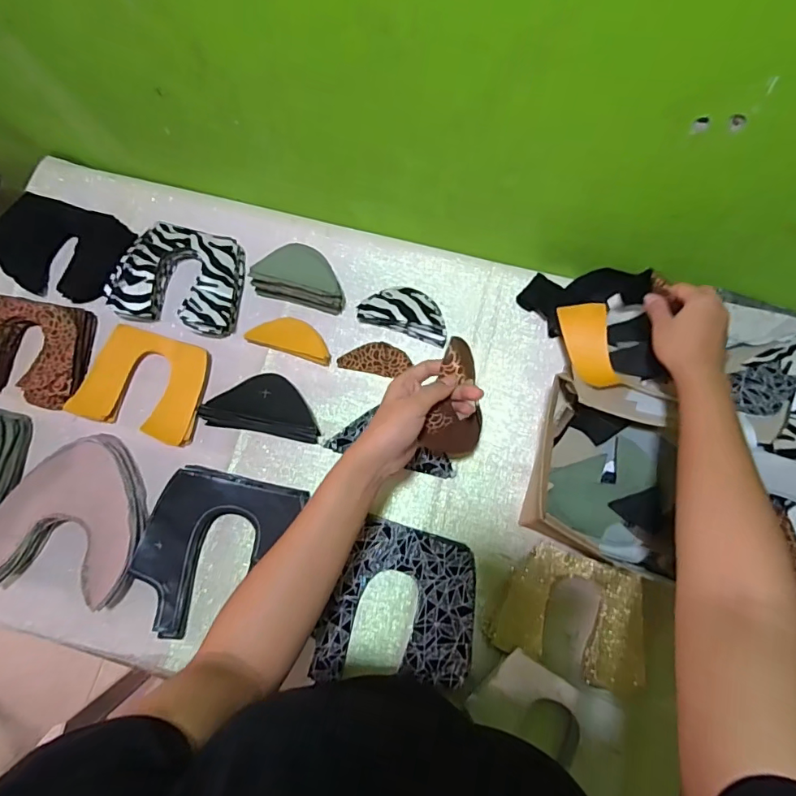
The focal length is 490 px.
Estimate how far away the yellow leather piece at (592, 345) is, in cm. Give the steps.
Edge pixels: (581, 304), (598, 388)
Real size ≈ 9.8 cm
Size in pixels = √((598 - 581)² + (388 - 304)²) = 86 px
Distance = focal length × real size / size in pixels = 490 × 9.8 / 86 = 55.8 cm
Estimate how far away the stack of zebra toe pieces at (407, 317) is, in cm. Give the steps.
Edge pixels: (356, 307), (447, 336)
Real size ≈ 12.3 cm
Size in pixels = √((447 - 356)² + (336 - 307)²) = 96 px
Distance = focal length × real size / size in pixels = 490 × 12.3 / 96 = 62.8 cm
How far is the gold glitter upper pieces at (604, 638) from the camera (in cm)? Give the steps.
Edge pixels: (489, 620), (645, 679)
Real size ≈ 18.2 cm
Size in pixels = √((645 - 489)² + (679 - 620)²) = 167 px
Distance = focal length × real size / size in pixels = 490 × 18.2 / 167 = 53.4 cm
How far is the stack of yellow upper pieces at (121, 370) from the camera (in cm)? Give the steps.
Edge pixels: (67, 401), (190, 440)
Real size ≈ 16.1 cm
Size in pixels = √((190 - 67)² + (440 - 401)²) = 129 px
Distance = focal length × real size / size in pixels = 490 × 16.1 / 129 = 61.2 cm
